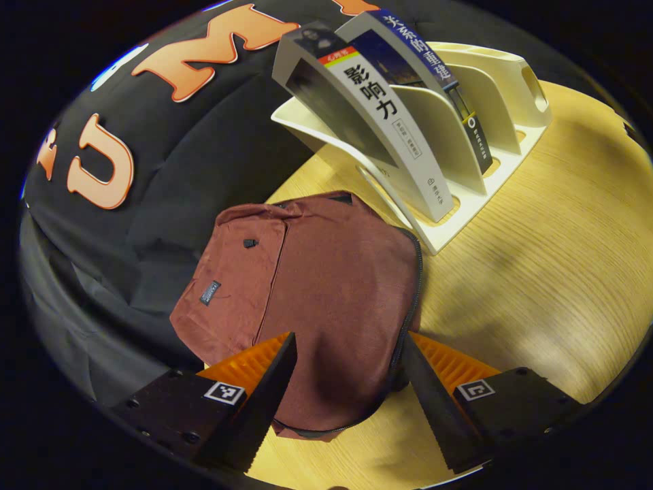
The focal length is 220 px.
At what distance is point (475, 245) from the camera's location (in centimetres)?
15.6

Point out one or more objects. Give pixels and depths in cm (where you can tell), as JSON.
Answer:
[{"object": "blue-spined book", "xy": [430, 75]}, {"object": "grey-spined book", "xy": [383, 116], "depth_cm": 13.1}, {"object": "cream bookshelf", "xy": [492, 102]}, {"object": "schoolbag", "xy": [315, 286], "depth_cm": 21.5}]

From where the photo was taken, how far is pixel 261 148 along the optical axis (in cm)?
49.8

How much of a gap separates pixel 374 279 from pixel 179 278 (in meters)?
0.686

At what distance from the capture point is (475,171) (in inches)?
6.28

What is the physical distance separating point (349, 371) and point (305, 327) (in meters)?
0.069

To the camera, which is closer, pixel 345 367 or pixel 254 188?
pixel 345 367

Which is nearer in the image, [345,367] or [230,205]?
[345,367]

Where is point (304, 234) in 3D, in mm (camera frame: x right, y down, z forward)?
(-26, -14, 252)

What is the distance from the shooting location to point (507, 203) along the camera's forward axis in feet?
0.488

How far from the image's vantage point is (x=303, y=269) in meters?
0.234

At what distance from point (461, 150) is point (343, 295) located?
7.32 inches

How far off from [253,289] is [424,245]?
0.220 meters

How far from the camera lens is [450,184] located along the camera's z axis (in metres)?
0.213

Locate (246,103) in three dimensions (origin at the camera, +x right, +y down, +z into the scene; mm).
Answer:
(-207, -399, 408)

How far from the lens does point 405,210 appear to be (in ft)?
0.495

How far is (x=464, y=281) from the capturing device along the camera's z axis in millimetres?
149

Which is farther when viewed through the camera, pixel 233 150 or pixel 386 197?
pixel 233 150
